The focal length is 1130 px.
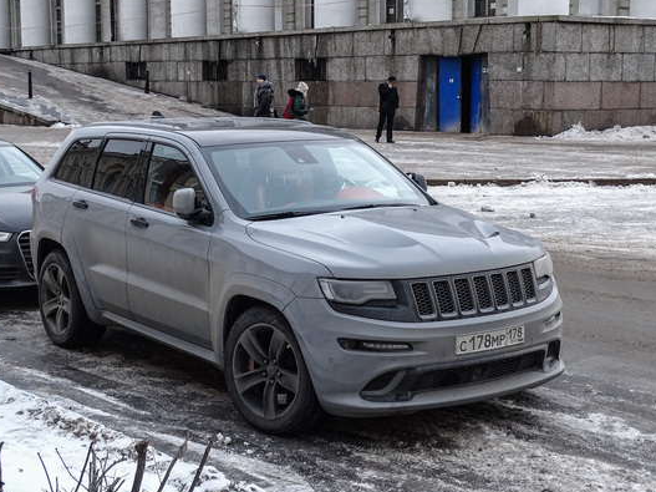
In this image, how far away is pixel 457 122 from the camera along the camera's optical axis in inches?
1319

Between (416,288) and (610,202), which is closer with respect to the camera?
(416,288)

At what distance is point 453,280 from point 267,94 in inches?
822

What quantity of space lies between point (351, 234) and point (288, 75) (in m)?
33.4

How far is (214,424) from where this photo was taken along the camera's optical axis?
6.18 metres

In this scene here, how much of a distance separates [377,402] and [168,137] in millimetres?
2571

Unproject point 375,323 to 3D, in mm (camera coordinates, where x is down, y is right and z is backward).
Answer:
(378, 232, -5554)

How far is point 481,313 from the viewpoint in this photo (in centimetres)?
576

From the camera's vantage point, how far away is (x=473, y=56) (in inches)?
1289

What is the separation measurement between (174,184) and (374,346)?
2100mm

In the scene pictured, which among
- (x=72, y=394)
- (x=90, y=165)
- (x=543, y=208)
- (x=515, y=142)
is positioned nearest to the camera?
(x=72, y=394)

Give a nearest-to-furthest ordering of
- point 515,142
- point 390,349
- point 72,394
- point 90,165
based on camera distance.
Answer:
1. point 390,349
2. point 72,394
3. point 90,165
4. point 515,142

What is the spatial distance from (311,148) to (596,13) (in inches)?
1317

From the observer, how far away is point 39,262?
8479mm

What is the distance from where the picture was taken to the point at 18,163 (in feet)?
37.9

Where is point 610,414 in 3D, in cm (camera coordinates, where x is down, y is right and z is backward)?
(92, 155, -622)

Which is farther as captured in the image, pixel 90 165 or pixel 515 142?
pixel 515 142

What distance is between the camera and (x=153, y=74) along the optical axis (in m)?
46.2

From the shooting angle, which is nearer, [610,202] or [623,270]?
[623,270]

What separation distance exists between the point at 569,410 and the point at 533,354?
0.51 meters

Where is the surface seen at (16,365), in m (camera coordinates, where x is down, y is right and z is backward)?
(0.80, -2.09, -7.60)

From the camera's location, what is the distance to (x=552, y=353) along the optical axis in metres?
6.24

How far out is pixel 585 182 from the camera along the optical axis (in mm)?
18985
